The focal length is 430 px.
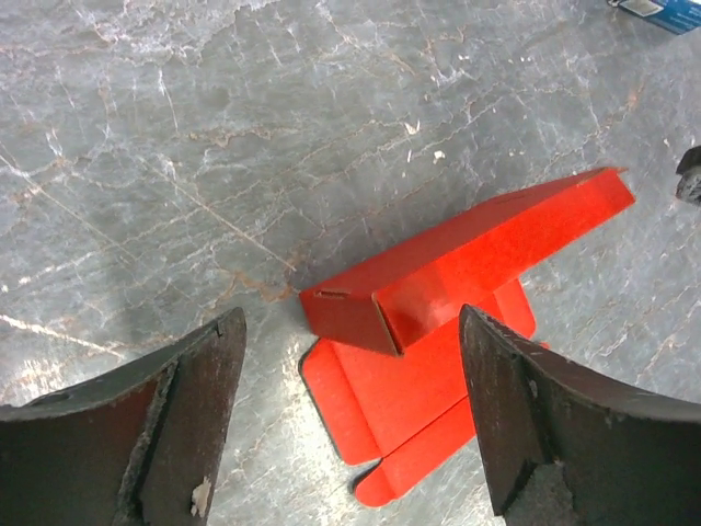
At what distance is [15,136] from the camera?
17.9 cm

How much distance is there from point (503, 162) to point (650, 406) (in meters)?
0.259

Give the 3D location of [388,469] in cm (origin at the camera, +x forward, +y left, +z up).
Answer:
(23.8, -1.7, -11.4)

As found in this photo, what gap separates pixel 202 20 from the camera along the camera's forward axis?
217mm

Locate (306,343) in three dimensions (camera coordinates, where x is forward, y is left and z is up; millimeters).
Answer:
(226, 27, -42)

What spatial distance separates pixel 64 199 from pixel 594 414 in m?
0.208

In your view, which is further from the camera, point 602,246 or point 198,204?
point 602,246

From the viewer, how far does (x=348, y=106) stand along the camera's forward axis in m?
0.250

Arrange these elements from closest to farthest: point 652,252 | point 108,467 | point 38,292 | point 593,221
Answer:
point 108,467 < point 38,292 < point 593,221 < point 652,252

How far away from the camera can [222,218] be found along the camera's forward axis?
21.3 cm

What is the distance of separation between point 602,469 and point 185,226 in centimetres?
19.1

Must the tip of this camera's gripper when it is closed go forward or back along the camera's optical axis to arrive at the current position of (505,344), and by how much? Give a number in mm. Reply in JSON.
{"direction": "back", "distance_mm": 42}

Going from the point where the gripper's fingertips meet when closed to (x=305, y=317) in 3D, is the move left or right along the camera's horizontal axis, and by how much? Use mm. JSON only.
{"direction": "left", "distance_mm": 25}

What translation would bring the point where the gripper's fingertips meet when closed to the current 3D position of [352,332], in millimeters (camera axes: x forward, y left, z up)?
(34, 0, -10)

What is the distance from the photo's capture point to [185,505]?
9.8 cm

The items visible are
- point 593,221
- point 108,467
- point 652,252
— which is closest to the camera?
point 108,467

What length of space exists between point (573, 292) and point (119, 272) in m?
0.299

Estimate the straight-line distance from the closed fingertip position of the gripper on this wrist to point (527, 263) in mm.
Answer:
86

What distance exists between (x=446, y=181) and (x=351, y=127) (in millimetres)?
72

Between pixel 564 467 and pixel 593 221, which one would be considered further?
pixel 593 221

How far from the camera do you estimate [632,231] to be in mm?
360

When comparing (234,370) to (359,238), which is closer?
(234,370)

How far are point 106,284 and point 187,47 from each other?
122 mm

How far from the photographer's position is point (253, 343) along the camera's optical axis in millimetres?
214

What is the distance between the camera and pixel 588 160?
0.342 metres

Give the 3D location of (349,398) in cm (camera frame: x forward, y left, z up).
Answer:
(23.2, 0.4, -7.3)

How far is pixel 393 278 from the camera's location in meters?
0.166
